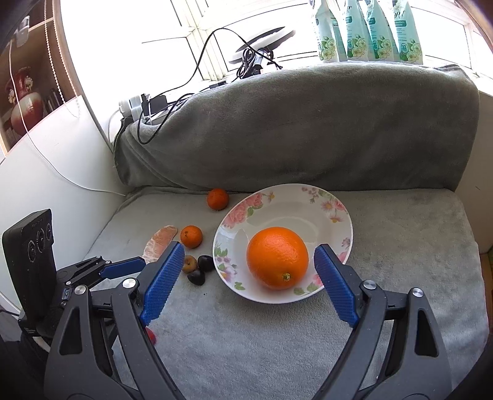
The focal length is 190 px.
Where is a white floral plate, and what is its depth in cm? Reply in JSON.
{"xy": [308, 197], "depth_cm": 26.6}
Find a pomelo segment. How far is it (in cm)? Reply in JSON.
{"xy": [158, 243], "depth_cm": 30.9}
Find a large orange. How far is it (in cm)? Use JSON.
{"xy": [277, 257], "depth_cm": 16.4}
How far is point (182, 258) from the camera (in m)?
0.11
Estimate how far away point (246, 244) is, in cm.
25.8
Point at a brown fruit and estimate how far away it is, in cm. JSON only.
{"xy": [189, 264], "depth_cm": 24.6}
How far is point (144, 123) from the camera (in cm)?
33.9
